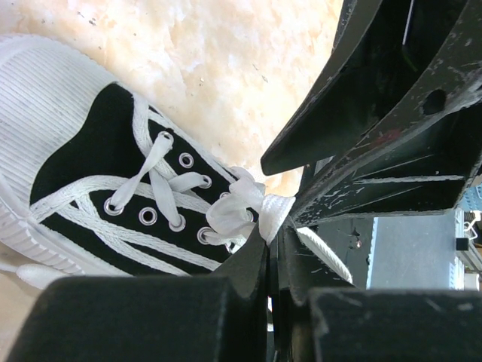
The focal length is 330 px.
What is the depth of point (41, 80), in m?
0.138
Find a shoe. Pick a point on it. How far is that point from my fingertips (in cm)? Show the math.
Where the fingertips would meet: at (275, 223), depth ≈ 14.9 cm
Shoe: at (85, 181), depth ≈ 14.5 cm
Ahead = object depth - fingertip depth = 14.5 - 14.9 = -0.4 cm
Right of the fingertips ≈ -8.5 cm
Down from the fingertips ≈ -1.9 cm
Distance = √(ahead² + right² + down²) = √((-0.4)² + (-8.5)² + (-1.9)²) = 8.7 cm
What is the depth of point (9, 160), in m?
0.128
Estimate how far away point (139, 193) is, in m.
0.156
